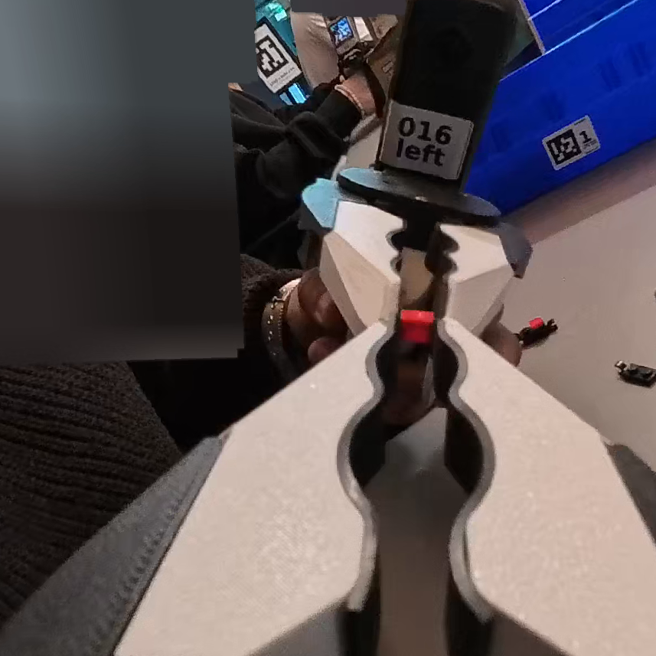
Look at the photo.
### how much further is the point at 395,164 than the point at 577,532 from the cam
8.8 in

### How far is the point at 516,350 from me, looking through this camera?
11.6 in

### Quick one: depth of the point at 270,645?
2.5 in

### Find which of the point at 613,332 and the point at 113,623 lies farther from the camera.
The point at 613,332

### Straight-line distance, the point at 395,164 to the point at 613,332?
5.8 in

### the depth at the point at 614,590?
2.6 in

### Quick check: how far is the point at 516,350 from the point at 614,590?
9.4 in

